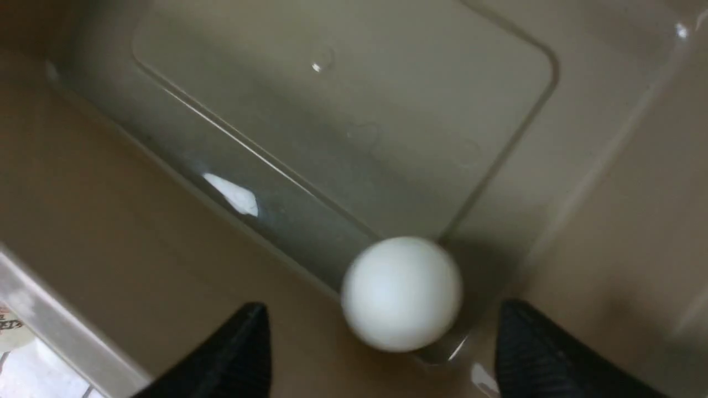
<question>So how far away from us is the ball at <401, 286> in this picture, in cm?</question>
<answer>17.1</answer>
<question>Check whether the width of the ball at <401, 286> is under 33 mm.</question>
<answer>No.</answer>
